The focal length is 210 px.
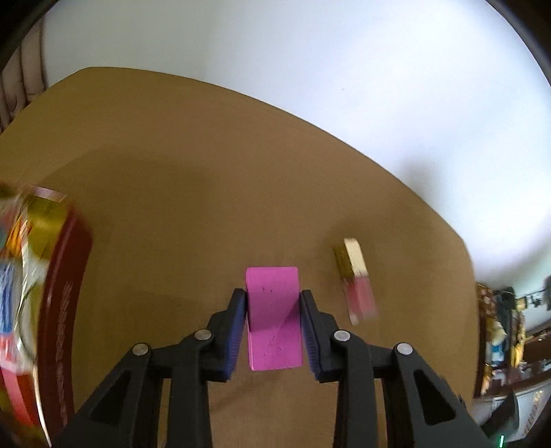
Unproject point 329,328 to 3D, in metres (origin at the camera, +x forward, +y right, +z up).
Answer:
(0.088, 0.026, -0.043)

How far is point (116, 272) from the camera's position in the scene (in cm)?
14.6

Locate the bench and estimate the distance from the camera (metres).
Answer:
(193,192), 0.207 metres

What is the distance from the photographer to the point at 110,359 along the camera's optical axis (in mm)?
113

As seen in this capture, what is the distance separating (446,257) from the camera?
0.36 meters

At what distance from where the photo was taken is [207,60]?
0.25 m

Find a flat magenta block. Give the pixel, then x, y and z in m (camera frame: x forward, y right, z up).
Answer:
(274,316), at (0.116, 0.001, -0.047)

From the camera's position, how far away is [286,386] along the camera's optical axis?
158 mm

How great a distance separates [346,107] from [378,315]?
12.48 inches

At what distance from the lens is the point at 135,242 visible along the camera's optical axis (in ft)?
0.54

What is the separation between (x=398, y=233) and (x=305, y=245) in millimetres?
193

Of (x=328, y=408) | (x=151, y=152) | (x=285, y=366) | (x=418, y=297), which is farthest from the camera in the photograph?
(x=418, y=297)

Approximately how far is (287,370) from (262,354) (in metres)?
0.08

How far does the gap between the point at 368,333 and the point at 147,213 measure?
0.27m

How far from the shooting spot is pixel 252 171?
24.8 centimetres

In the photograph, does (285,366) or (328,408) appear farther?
(328,408)

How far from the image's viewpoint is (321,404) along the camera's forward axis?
0.16m

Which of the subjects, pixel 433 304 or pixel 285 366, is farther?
pixel 433 304

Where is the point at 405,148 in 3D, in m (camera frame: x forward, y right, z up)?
(0.311, 0.246, 0.160)
